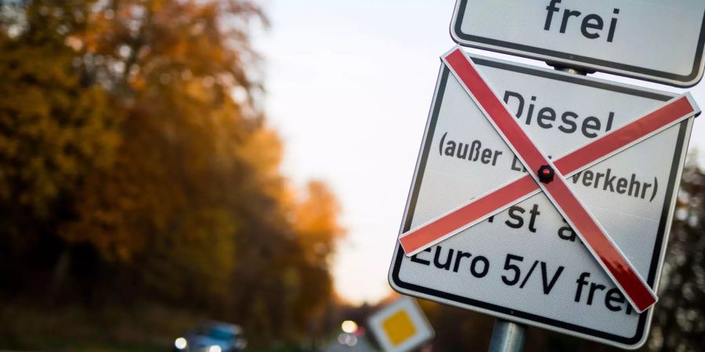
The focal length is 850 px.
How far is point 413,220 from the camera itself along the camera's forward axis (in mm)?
2145

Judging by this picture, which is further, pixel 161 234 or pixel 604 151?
pixel 161 234

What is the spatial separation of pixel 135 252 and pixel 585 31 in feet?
116

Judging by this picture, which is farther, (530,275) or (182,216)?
(182,216)

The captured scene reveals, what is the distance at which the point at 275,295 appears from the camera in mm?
50531

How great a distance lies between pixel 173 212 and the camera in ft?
97.3

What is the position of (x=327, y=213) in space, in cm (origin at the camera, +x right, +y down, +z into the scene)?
(-171, 255, 5688)

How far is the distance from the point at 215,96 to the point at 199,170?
5126 mm

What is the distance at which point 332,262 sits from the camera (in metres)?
55.8

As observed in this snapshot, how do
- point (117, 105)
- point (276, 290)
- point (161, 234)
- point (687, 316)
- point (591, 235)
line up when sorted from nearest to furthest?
point (591, 235) → point (687, 316) → point (117, 105) → point (161, 234) → point (276, 290)

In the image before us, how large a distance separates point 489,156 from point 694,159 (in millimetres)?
14459

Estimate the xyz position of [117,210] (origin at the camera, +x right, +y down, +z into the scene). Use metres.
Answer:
(-7.44, 1.08, 26.81)

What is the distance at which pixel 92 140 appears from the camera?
23.5m

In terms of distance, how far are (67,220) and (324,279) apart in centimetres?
2994

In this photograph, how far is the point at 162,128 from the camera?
86.3ft

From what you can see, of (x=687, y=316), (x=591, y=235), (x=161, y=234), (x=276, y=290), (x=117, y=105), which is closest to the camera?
(x=591, y=235)

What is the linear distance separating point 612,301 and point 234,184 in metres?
39.3

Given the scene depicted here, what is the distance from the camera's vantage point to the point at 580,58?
7.39ft

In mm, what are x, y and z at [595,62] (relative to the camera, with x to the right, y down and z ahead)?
(641, -298, 2236)

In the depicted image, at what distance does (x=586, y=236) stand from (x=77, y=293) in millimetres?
33190

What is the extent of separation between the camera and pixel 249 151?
145 ft

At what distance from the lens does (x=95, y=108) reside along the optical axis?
23.3 meters

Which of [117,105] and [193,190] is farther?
[193,190]
